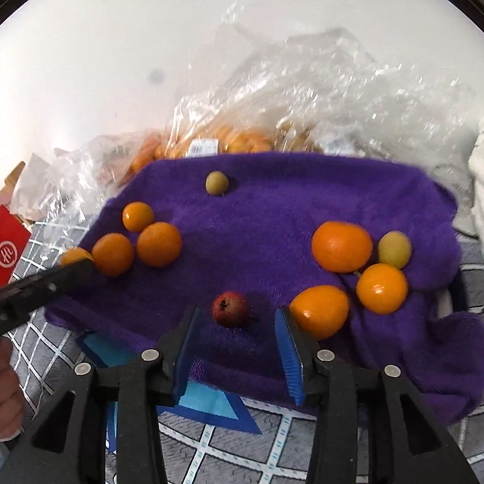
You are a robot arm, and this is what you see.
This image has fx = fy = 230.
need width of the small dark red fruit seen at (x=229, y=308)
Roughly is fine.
22 millimeters

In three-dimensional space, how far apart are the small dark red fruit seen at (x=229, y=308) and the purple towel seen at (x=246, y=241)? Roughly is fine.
73 millimeters

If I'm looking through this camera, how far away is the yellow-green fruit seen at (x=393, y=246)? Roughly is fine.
130 millimeters

